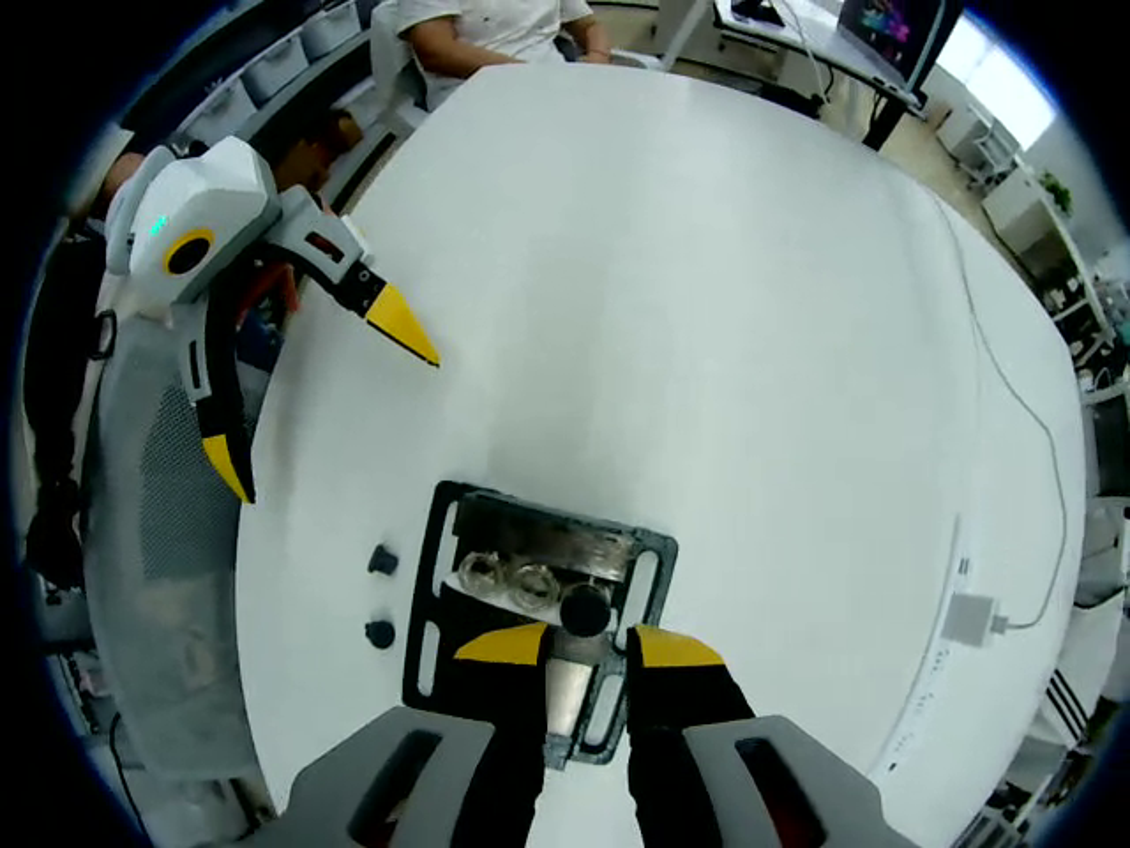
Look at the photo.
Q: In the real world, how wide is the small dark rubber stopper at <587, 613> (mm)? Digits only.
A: 18
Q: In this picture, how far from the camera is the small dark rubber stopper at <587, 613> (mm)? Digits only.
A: 131
